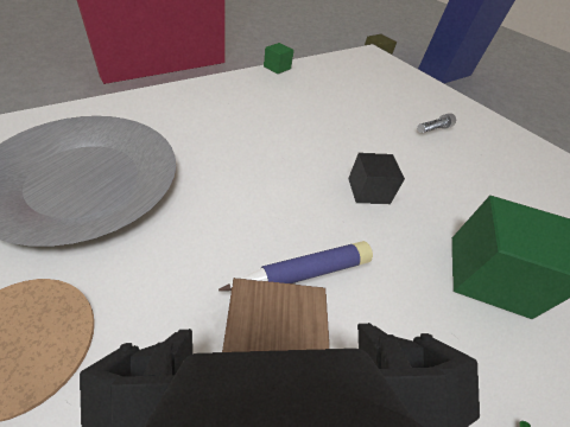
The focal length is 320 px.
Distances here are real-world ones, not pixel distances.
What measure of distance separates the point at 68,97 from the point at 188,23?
0.895 meters

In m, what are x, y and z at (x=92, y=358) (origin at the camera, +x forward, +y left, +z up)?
(0.195, 0.123, -0.092)

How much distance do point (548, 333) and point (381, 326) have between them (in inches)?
5.10

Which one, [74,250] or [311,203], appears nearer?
[74,250]

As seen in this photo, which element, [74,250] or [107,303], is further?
[74,250]

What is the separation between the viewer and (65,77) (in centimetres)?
199.8

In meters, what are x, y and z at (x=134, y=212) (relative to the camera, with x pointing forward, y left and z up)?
(0.256, 0.125, 0.000)

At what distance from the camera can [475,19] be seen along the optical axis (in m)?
2.279

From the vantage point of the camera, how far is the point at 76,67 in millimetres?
2102

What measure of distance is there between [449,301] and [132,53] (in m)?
2.319

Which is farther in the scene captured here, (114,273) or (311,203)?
(311,203)

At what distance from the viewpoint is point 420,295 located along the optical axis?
10.32 inches

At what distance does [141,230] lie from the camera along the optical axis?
26.3 centimetres

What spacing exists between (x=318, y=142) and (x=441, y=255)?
0.586 ft

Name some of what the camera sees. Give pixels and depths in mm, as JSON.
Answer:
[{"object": "cube", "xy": [375, 178], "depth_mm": 298}, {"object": "marker", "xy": [312, 265], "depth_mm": 245}, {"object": "bolt", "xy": [439, 123], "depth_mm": 421}, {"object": "block", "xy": [518, 259], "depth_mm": 225}, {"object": "coaster", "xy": [11, 351], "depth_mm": 186}, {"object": "plate", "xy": [69, 180], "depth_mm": 283}]

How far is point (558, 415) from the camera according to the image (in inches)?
8.59

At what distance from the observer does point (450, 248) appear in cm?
30.0

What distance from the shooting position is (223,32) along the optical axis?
224.7 centimetres
